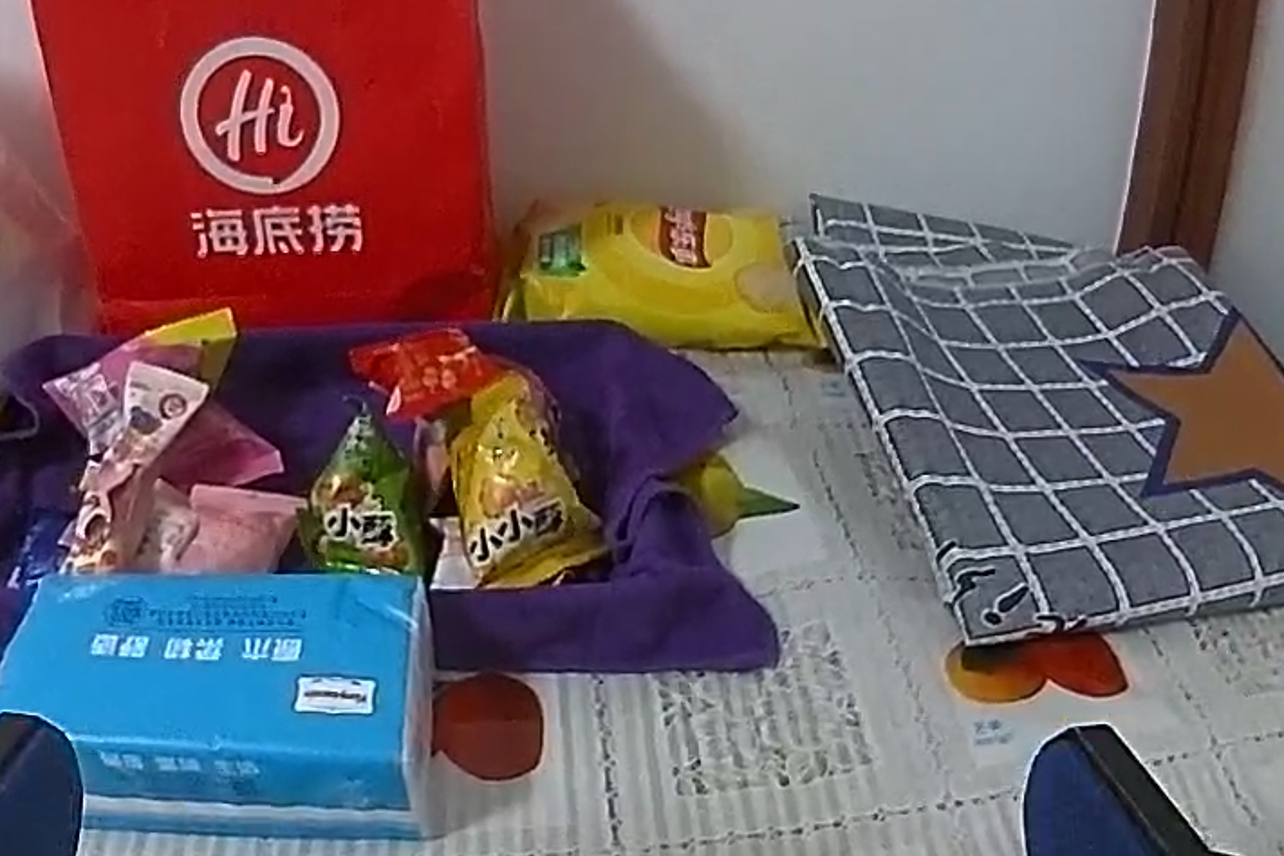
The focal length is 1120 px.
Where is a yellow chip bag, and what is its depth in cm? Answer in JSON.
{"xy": [528, 530], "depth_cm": 43.6}
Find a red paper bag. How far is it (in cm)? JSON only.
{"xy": [266, 40], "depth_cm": 51.0}
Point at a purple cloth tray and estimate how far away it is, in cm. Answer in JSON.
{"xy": [638, 407], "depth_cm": 53.8}
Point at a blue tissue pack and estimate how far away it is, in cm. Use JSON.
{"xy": [206, 699], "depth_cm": 34.7}
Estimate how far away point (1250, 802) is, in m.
0.349
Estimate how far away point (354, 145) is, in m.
0.541
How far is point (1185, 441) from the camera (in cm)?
50.9
